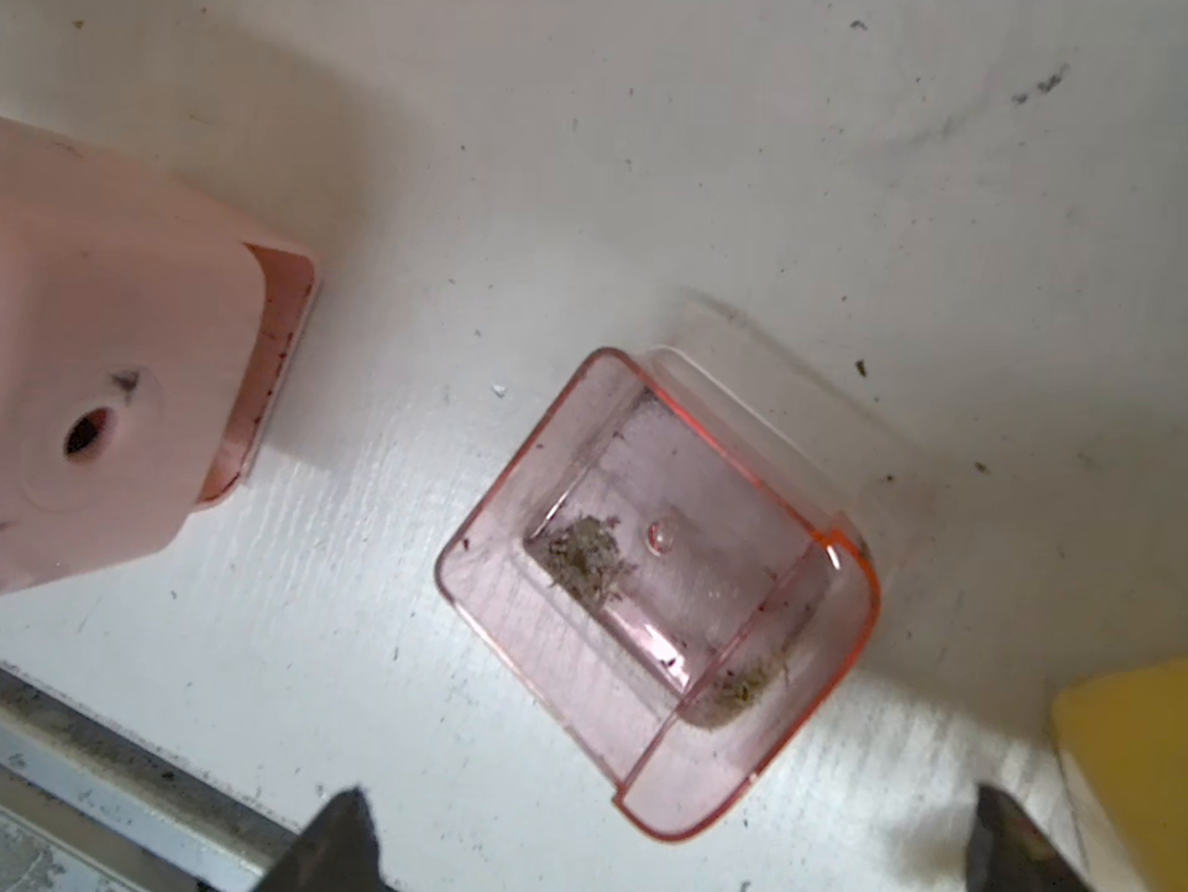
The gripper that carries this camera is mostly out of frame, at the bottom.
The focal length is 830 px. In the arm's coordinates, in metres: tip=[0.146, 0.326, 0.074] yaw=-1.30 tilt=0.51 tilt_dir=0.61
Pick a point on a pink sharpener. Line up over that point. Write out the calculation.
Pink sharpener: at (674, 595)
Spot straight below the gripper: (730, 672)
Gap right in the image ≈ -0.012 m
Gap up in the image ≈ 0.014 m
Image right, in the arm's axes = (cos(yaw), sin(yaw)) = (cos(-1.30), sin(-1.30)) = (0.267, -0.964)
Image up, in the arm's axes = (-sin(yaw), cos(yaw)) = (0.964, 0.267)
Move = gap right × image right + gap up × image up = -0.012 × (0.267, -0.964) + 0.014 × (0.964, 0.267) = (0.010, 0.015) m
New position = tip + move = (0.146, 0.326) + (0.010, 0.015) = (0.156, 0.341) m
Length of the move = √(0.010² + 0.015²) = 0.018 m
Lined up already (within 0.02 m)? 0.018 < 0.02, so yes
